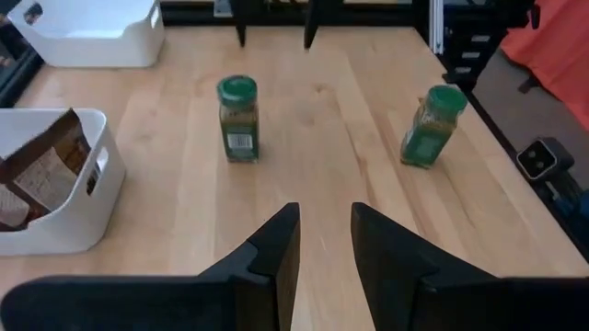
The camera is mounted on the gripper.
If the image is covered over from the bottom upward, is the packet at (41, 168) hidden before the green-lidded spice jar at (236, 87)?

yes

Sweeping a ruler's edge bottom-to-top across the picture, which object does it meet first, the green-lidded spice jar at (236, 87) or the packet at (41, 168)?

the packet

